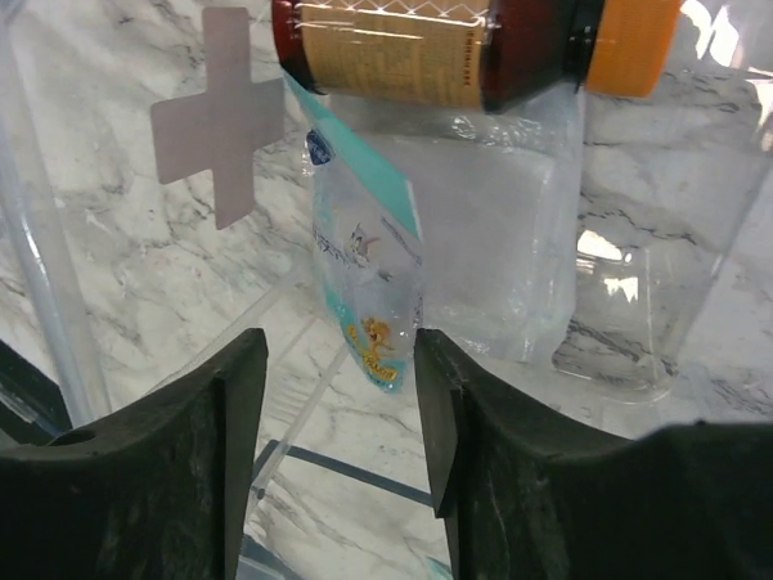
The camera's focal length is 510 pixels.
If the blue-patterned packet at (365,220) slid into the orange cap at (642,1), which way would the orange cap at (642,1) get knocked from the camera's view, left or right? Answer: right
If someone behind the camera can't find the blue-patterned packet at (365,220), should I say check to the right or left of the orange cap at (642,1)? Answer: left
